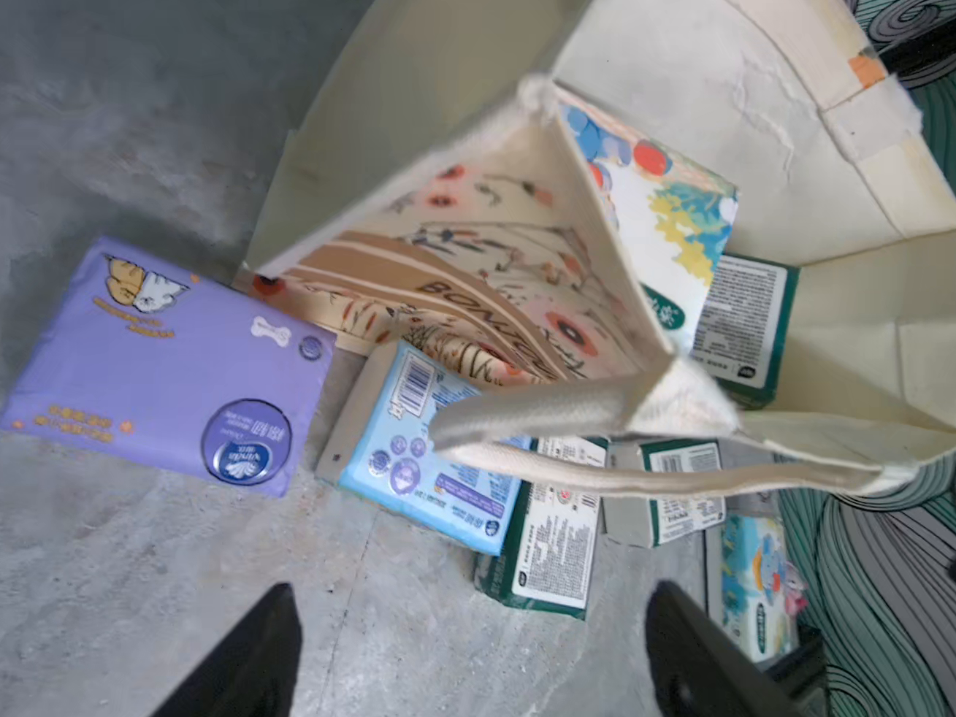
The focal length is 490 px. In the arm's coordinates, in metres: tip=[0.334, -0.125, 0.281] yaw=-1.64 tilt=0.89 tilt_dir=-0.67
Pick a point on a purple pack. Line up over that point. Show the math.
Purple pack: pixel (167, 363)
Spot straight below the gripper: (245, 493)
Gap right in the picture ≈ -0.046 m
Gap up in the picture ≈ 0.064 m
Picture right, in the arm's axes = (cos(yaw), sin(yaw)) = (cos(-1.64), sin(-1.64)) = (-0.069, -0.998)
Picture up, in the arm's axes = (-sin(yaw), cos(yaw)) = (0.998, -0.069)
Move = gap right × picture right + gap up × picture up = -0.046 × (-0.069, -0.998) + 0.064 × (0.998, -0.069) = (0.067, 0.041) m
New position = tip + move = (0.334, -0.125) + (0.067, 0.041) = (0.401, -0.084) m
Distance to move = √(0.067² + 0.041²) = 0.079 m
Lined up already (within 0.02 m)? 0.079 ≥ 0.02, so no
